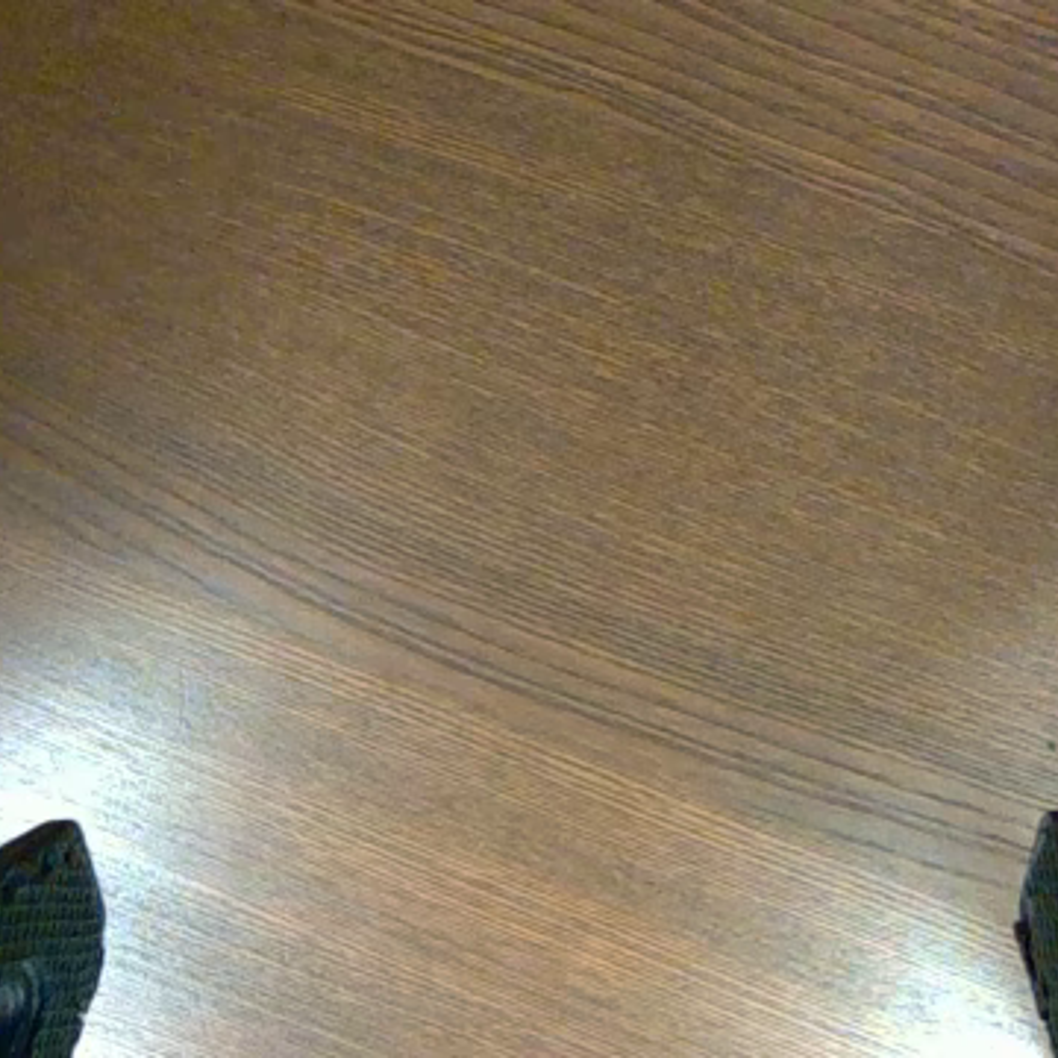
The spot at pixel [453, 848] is 0.0 cm above the table.
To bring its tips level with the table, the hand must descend 18.5 cm.
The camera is 27.1 cm above the table.
